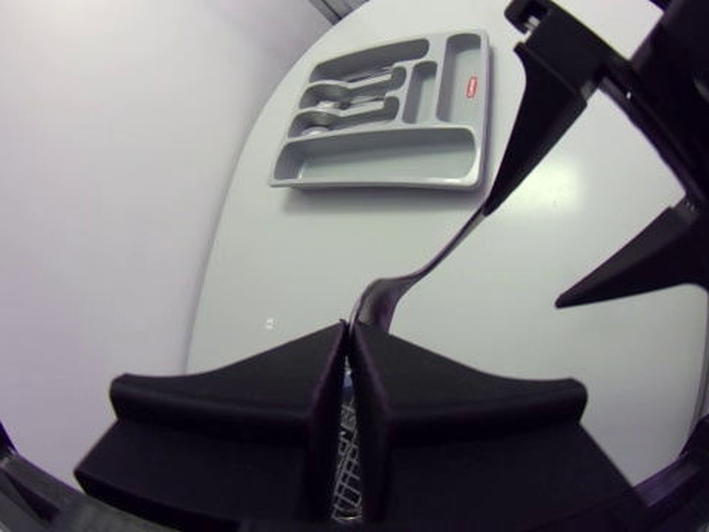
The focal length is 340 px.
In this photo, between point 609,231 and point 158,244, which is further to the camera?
point 158,244

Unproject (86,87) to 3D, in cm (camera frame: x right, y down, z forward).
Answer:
(-54.6, -34.9, 44.2)

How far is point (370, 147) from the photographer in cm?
49.9

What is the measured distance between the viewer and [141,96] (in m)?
0.550

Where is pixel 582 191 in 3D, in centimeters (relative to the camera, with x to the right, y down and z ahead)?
(25.9, -7.9, 30.9)

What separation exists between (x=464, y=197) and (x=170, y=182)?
0.605m

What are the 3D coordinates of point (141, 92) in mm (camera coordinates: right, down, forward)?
(-466, -369, 548)

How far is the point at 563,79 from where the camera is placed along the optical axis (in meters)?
0.091

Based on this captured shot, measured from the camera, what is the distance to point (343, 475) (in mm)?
266

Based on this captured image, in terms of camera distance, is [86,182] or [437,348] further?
[86,182]

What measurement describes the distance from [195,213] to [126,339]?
327 mm

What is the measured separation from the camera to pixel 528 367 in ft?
1.007

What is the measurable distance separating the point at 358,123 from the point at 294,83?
0.302m

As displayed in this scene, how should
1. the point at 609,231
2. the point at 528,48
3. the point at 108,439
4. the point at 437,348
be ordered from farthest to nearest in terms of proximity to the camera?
the point at 437,348 → the point at 609,231 → the point at 528,48 → the point at 108,439

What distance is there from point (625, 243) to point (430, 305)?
241 millimetres

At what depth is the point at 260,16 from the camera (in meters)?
0.763

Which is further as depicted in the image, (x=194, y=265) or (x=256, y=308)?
(x=194, y=265)

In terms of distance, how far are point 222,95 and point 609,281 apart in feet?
2.847

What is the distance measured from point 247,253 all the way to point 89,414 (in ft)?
1.680

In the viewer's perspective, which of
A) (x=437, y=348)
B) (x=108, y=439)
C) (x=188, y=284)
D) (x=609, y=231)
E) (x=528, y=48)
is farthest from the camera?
(x=188, y=284)

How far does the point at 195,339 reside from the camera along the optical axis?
68.2 centimetres

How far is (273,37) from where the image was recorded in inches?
32.08

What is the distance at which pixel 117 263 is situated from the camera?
22.04 inches
